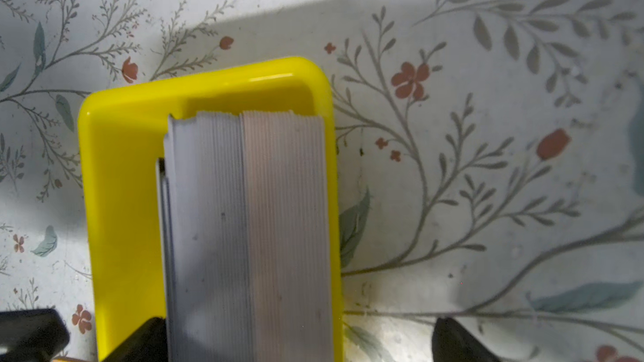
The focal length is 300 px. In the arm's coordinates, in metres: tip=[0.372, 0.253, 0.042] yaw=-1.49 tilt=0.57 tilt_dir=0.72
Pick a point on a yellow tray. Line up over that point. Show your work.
Yellow tray: at (119, 133)
Spot straight below the gripper: (300, 334)
Offset right in the image ≈ -0.073 m
Offset up in the image ≈ 0.062 m
Image right, in the arm's axes = (cos(yaw), sin(yaw)) = (cos(-1.49), sin(-1.49)) = (0.081, -0.997)
Image up, in the arm's axes = (-sin(yaw), cos(yaw)) = (0.997, 0.081)
Move = offset right · image right + offset up · image up = -0.073 · (0.081, -0.997) + 0.062 · (0.997, 0.081) = (0.056, 0.078) m
Goal = tip + move = (0.372, 0.253) + (0.056, 0.078) = (0.428, 0.331) m
Length of the move = √(0.056² + 0.078²) = 0.096 m
Lined up before the move (within 0.02 m)? 0.096 ≥ 0.02, so no
